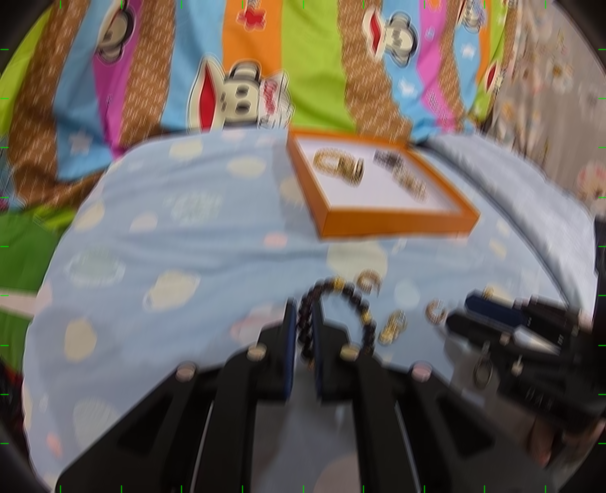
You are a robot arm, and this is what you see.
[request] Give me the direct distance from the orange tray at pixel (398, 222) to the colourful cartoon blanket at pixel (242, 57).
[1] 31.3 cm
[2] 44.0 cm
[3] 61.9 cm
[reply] [2] 44.0 cm
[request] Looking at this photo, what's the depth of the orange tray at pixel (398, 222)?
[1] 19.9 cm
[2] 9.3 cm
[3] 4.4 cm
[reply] [1] 19.9 cm
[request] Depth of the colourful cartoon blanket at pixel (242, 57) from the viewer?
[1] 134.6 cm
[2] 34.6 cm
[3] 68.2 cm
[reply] [2] 34.6 cm
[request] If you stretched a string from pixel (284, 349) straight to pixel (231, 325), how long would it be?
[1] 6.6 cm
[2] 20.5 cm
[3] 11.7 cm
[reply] [1] 6.6 cm
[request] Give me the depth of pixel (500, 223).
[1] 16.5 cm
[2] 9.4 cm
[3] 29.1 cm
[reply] [3] 29.1 cm
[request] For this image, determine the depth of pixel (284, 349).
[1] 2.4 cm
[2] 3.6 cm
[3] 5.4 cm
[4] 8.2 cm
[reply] [4] 8.2 cm
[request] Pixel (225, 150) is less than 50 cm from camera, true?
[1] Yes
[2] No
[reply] [1] Yes
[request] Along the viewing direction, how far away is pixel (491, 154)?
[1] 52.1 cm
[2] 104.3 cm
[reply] [1] 52.1 cm
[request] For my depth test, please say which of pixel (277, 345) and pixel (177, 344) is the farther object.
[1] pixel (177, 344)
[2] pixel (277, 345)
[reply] [1] pixel (177, 344)
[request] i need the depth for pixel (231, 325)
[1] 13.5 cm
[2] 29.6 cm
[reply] [1] 13.5 cm
